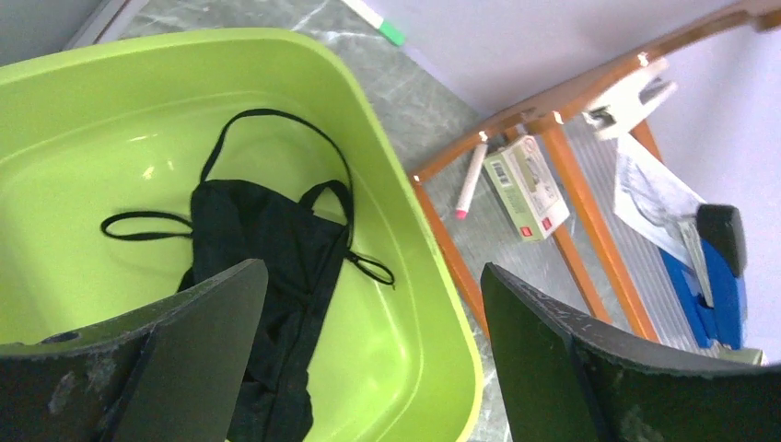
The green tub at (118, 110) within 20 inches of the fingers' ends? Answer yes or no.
yes
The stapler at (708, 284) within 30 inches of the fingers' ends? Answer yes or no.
yes
